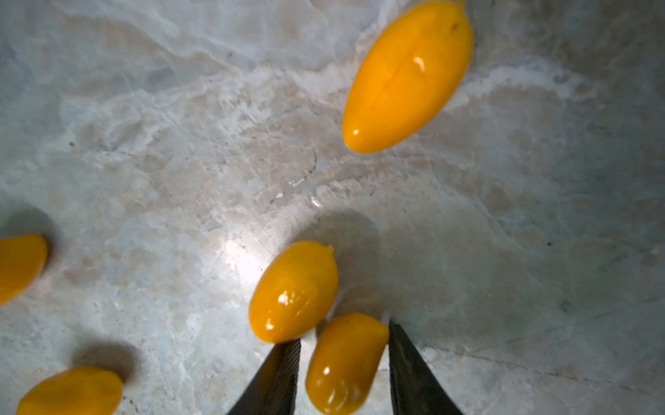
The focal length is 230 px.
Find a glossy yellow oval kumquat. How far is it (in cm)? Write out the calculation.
Pixel: (352, 343)
Endpoints: (313, 352), (374, 375)
Size in pixels = √((374 - 313)² + (375 - 352)²) = 65 px
Real size ≈ 2.2 cm
Depth = focal length × real size / size in pixels = 230 × 2.2 / 65 = 7.8 cm
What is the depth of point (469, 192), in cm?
8.1
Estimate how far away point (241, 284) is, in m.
0.096
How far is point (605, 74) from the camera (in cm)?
7.0
